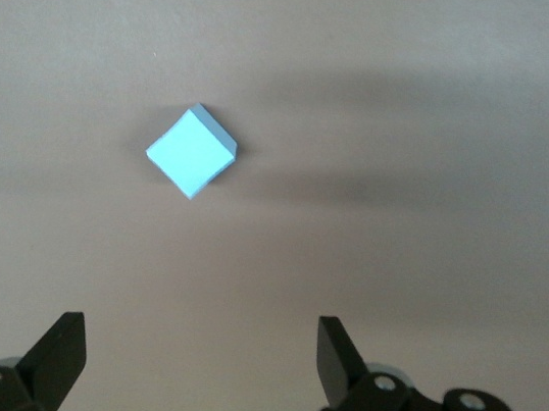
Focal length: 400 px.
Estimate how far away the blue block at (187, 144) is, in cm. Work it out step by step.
Physical span ~ 5.9 cm
Edge pixels: (171, 127), (216, 175)
Apparent span = sqrt((216 - 171)**2 + (175 - 127)**2) = 66 px
Depth = focal length * physical span / apparent span = 400 * 5.9 / 66 = 35.8 cm
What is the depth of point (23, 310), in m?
0.497
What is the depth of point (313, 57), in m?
0.386
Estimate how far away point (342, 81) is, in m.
0.391
